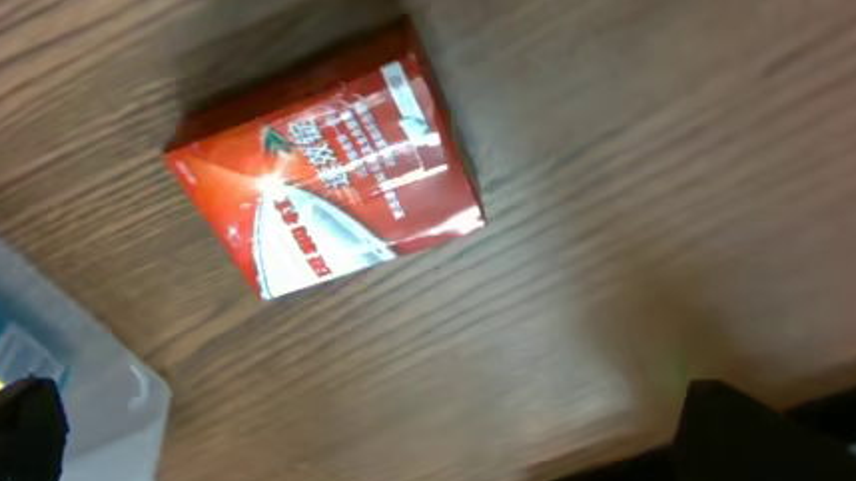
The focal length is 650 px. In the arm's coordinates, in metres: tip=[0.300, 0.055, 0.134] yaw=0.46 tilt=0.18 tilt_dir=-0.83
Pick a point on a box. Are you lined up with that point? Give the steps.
Box: pixel (316, 164)
Going straight down, the gripper lands at: (344, 66)
Offset right in the picture ≈ -0.010 m
Offset up in the picture ≈ -0.031 m
Picture right, in the arm's axes = (cos(yaw), sin(yaw)) = (cos(0.46), sin(0.46)) = (0.896, 0.444)
Picture up, in the arm's axes = (-sin(yaw), cos(yaw)) = (-0.444, 0.896)
Move = offset right × picture right + offset up × picture up = -0.010 × (0.896, 0.444) + (-0.031) × (-0.444, 0.896) = (0.005, -0.032) m
Goal = tip + move = (0.300, 0.055) + (0.005, -0.032) = (0.305, 0.023) m
Distance to move = √(0.005² + (-0.032)²) = 0.032 m
Lined up (within 0.02 m)? 0.032 ≥ 0.02, so no
